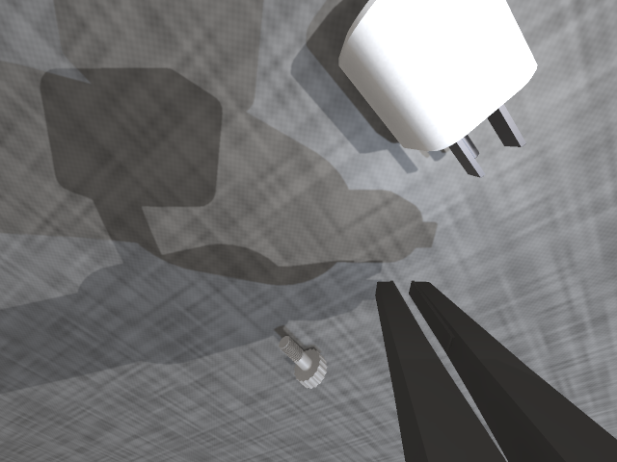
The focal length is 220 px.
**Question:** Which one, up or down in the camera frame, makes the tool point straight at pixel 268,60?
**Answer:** up

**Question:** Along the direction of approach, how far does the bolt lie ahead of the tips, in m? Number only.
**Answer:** 0.010

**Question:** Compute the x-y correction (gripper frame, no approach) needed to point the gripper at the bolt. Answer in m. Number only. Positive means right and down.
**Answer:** -0.039, 0.064

